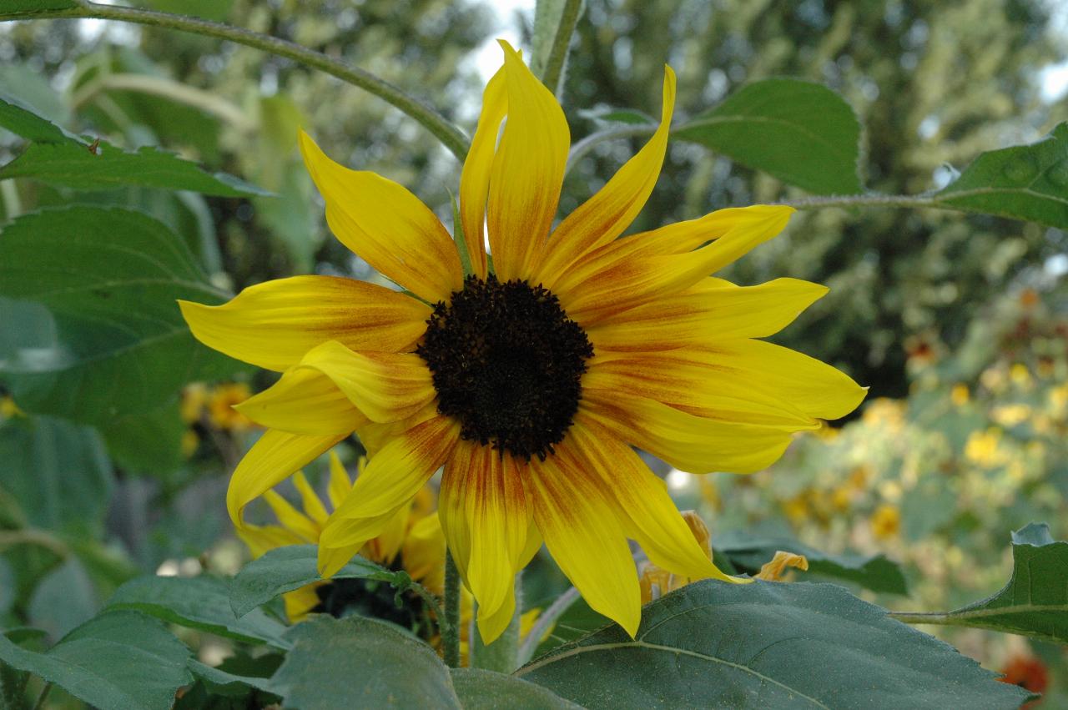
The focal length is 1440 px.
Distance from camera to the green leaf at (785, 134) minus distance to the surface at (368, 214): what is it? Measure in m. No need to be exact. -> 0.11
Could you tell me how far apart the flower disk florets at (507, 365) and the yellow petal at (307, 319) really are? Measure in m. No need to be exact. -> 0.06
The surface at (787, 405) is how far from the camera? Measure in m. No need to be exact. -> 0.31
From where this photo was taken, how far away is the flower disk florets? Measure in m. No need to be exact. -> 0.34
Find the depth of the yellow petal at (307, 319). Measure in m. No need to be exact. -> 0.30
What is the distance between the camera and the sunflower at (529, 363)? Measure in m. No need to be exact. -> 0.34
